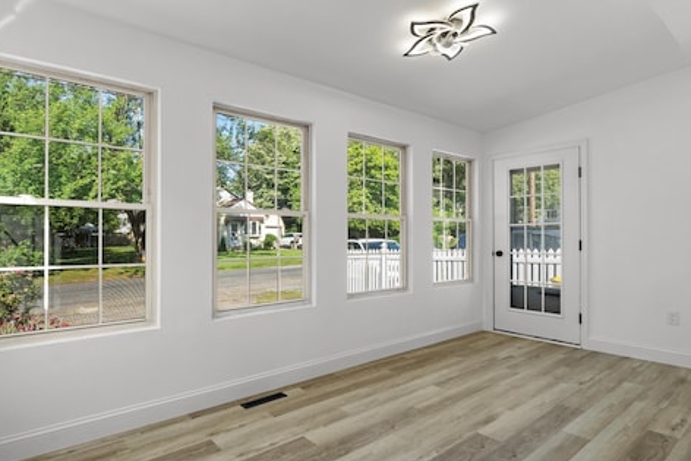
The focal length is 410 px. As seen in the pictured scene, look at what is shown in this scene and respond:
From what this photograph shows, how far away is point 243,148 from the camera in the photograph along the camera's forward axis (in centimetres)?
331

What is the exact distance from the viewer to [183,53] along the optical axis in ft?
9.42

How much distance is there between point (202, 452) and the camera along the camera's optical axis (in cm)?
232

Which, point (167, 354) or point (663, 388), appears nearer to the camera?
point (167, 354)

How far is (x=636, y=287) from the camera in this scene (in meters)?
4.45

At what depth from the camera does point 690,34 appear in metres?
3.04

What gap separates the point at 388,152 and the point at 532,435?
116 inches

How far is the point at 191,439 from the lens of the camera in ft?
8.07

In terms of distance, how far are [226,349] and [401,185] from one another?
2611 mm

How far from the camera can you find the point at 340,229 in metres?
3.91

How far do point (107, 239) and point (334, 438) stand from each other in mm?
1929

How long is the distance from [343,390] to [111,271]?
1.97m

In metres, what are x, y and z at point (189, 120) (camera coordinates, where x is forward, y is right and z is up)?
(2.88, -1.11, 0.78)

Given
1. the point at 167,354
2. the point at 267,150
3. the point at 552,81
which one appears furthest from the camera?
the point at 552,81

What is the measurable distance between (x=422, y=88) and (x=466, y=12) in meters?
1.20

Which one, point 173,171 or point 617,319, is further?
point 617,319

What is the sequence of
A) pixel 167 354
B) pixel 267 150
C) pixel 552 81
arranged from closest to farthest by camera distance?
pixel 167 354 → pixel 267 150 → pixel 552 81

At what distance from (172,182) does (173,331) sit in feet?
3.39

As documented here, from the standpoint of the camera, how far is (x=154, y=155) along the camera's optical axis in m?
2.77

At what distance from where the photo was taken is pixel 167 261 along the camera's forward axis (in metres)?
2.76

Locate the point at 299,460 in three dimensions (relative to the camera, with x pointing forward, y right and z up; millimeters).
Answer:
(2266, -264, -1289)

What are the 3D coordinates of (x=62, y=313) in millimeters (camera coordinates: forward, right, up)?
(2426, -1752, -516)

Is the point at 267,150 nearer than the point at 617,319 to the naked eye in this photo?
Yes
